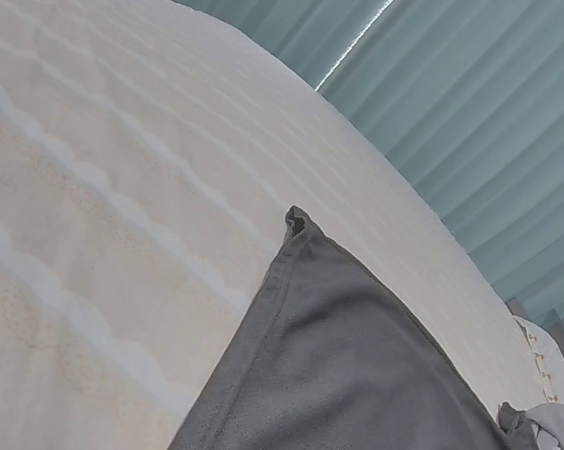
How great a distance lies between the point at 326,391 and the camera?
0.192 m

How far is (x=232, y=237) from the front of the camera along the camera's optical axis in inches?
9.41

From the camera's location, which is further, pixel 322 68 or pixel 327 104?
pixel 322 68

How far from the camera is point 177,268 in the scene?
18.1cm

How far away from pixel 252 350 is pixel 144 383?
64 mm

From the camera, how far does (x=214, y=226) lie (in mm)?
233

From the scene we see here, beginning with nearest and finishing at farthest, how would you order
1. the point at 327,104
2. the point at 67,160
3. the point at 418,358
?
the point at 67,160 < the point at 418,358 < the point at 327,104

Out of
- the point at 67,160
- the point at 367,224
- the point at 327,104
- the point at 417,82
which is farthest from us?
the point at 417,82

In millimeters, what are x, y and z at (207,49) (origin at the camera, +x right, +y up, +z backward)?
(-113, 315, -622)

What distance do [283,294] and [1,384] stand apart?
0.167 m

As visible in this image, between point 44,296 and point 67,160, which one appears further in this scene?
point 67,160

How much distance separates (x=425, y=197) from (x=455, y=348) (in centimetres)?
129.7

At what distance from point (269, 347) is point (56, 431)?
4.65 inches

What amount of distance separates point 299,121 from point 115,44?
341 mm

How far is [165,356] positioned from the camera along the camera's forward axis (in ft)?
0.451

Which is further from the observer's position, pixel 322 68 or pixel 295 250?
pixel 322 68

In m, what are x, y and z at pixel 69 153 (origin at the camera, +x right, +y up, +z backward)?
(-0.118, 0.048, -0.186)

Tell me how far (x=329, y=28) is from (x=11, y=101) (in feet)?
5.122

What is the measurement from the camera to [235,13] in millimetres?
1568

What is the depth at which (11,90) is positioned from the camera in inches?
7.59

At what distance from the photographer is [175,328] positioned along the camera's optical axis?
15.2 cm

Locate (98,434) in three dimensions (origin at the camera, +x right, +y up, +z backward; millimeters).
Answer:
(-60, -70, -94)

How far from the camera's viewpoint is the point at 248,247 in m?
0.243
